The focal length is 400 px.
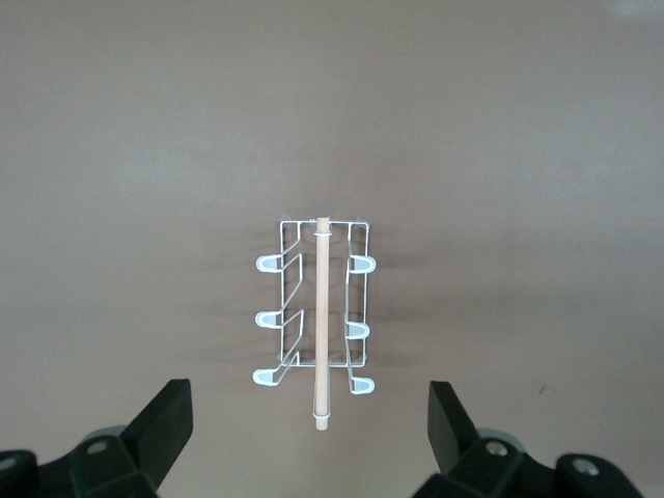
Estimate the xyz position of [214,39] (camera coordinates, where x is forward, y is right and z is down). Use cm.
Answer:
(58.1, -17.6, -31.1)

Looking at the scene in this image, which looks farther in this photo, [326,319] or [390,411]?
[390,411]

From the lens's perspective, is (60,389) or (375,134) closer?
(375,134)

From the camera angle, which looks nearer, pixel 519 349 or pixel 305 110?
pixel 305 110

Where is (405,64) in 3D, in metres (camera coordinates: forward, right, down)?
(0.586, 0.102, -0.276)

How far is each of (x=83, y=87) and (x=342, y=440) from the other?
0.680m

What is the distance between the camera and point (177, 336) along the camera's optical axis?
0.640 m

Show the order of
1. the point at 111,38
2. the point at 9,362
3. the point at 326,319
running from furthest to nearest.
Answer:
the point at 9,362 → the point at 111,38 → the point at 326,319

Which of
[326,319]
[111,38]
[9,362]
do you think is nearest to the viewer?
[326,319]

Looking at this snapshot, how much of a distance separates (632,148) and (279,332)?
61.0 centimetres

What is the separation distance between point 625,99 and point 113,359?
88.7 centimetres

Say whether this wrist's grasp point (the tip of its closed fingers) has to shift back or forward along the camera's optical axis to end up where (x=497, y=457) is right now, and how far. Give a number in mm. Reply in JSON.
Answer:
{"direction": "back", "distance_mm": 63}

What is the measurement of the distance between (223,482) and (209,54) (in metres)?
0.686

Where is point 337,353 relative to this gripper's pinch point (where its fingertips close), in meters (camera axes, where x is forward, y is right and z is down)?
(0.480, 0.014, 0.097)

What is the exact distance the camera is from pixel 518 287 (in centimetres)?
63.2

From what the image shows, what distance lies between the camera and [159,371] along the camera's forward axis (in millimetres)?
647

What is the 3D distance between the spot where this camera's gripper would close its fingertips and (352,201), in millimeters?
472

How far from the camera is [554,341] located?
64.4cm

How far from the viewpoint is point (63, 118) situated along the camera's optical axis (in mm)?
594

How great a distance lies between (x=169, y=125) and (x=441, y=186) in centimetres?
41.8

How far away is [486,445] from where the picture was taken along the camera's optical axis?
10.8 centimetres

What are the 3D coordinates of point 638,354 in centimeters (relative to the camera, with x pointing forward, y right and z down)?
(64.8, 49.3, 16.4)

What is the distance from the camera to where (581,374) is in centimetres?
65.2

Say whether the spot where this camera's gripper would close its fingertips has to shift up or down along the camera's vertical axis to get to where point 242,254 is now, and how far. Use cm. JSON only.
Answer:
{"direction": "up", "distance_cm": 6.0}

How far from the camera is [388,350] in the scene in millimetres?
645

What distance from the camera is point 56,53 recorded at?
581 mm

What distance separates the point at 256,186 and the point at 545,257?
18.14 inches
